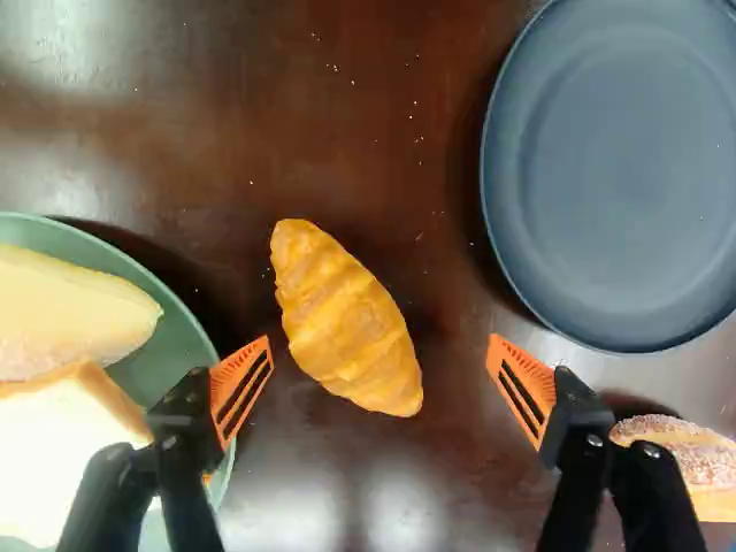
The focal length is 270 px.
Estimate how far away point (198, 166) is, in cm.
16.5
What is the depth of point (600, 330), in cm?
19.9
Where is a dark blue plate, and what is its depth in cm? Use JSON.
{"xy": [627, 173], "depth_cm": 18.8}
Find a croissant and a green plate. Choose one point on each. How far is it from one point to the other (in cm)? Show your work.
Croissant: at (349, 320), depth: about 14.4 cm
Green plate: at (184, 334), depth: about 16.5 cm
Offset across the image: about 10.3 cm
Depth offset = 16.5 - 14.4 = 2.1 cm
Total distance = sqrt(offset across the image^2 + depth offset^2) = sqrt(10.3^2 + 2.1^2) = 10.5 cm
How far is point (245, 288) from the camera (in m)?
0.179
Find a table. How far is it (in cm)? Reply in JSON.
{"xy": [380, 110], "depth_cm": 17.1}
